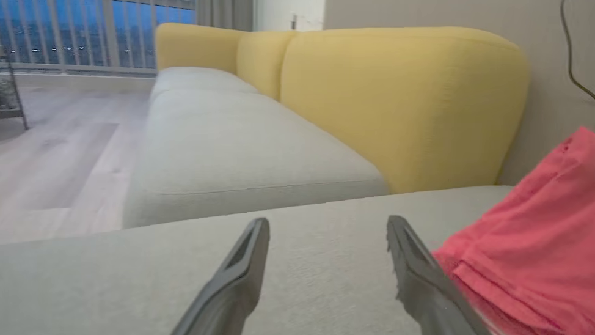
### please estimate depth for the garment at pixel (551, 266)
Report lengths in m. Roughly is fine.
Approximately 0.22 metres.

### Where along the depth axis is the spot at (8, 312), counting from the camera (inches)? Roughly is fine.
Approximately 10 inches.

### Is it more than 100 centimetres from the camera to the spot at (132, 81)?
Yep.

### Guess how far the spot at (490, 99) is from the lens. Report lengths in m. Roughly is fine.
Approximately 0.66 metres.

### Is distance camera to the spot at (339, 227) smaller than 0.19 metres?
Nope.

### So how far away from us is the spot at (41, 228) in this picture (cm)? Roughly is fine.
Approximately 96 centimetres.

